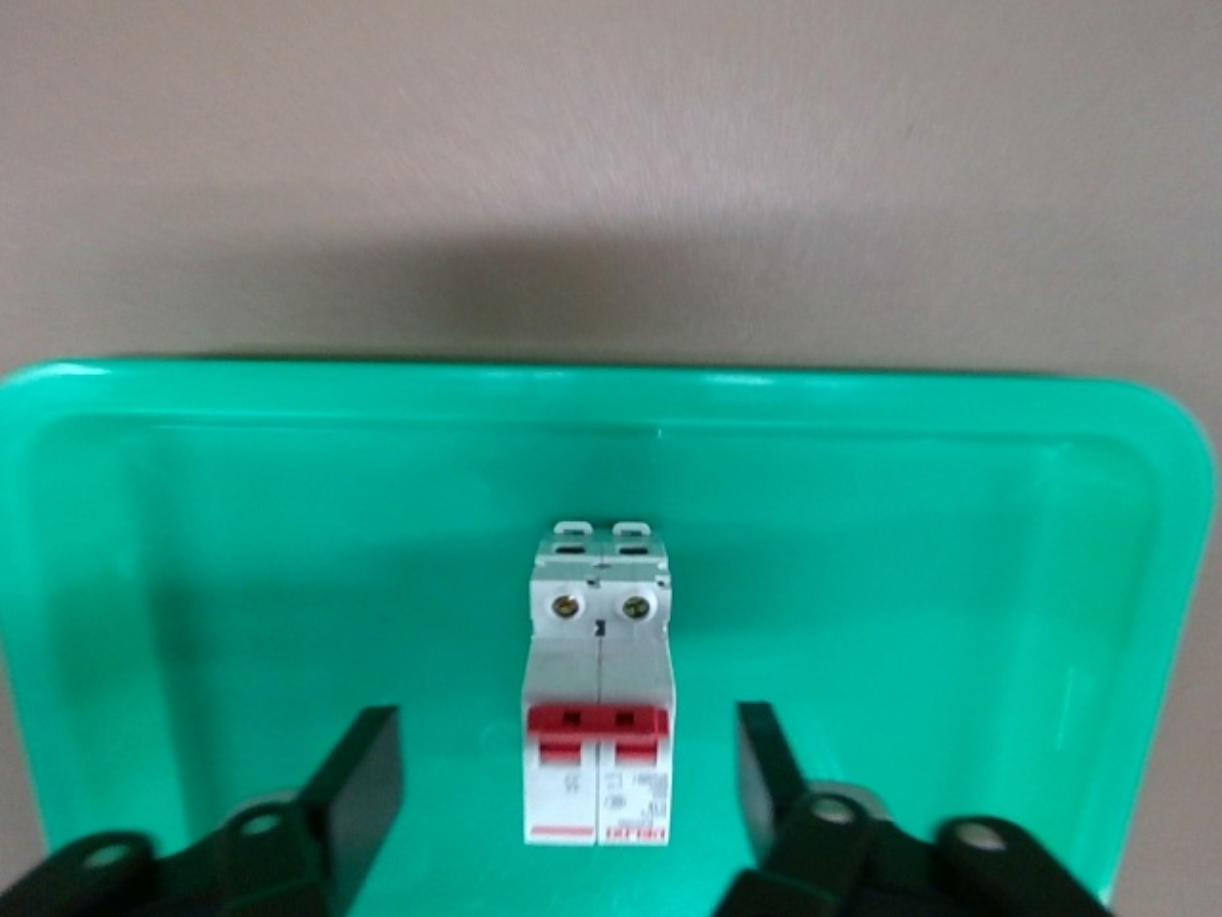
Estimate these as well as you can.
Of the circuit breaker near (600, 677) and the green tray near (940, 564), which sits deeper in the scene?

the green tray

How long do you think the circuit breaker near (600, 677) is?

3.2 inches

Would you mind estimating how wide the circuit breaker near (600, 677) is?

1.4 inches

